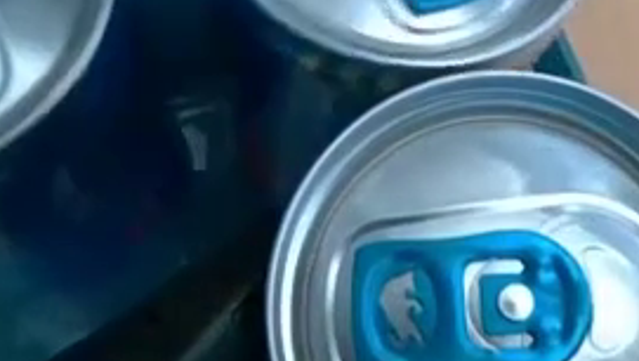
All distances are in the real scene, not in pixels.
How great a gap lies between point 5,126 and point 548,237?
0.058m

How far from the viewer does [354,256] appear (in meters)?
0.081

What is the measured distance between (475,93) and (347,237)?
0.021 metres

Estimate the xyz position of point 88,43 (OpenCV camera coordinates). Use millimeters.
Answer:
(-24, -15, 86)

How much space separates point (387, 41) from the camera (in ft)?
0.286

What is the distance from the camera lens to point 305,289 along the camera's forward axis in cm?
8.0

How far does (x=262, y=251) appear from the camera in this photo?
90 millimetres

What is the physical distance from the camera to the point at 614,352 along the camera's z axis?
0.078m

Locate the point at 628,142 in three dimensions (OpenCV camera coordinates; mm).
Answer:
(35, -4, 83)

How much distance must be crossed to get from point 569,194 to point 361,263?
2.4 centimetres

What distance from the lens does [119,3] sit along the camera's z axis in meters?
0.089

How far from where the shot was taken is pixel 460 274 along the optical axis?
3.11 inches

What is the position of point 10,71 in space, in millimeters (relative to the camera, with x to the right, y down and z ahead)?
(-32, -12, 85)

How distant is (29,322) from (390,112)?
0.152 m

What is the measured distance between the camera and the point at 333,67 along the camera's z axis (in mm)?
90

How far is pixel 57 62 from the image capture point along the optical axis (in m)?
0.086
